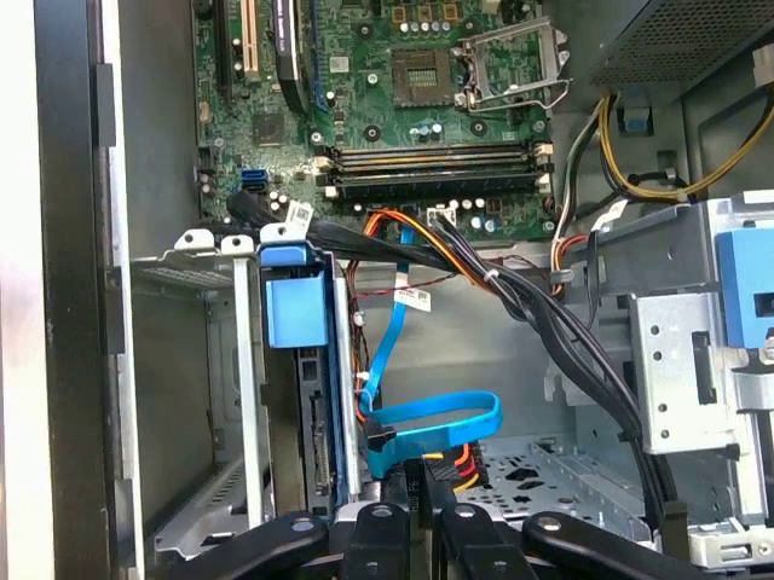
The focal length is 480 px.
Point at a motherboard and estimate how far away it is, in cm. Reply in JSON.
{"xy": [340, 108], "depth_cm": 33.4}
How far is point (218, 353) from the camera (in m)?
0.33
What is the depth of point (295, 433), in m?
0.19
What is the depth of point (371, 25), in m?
0.34
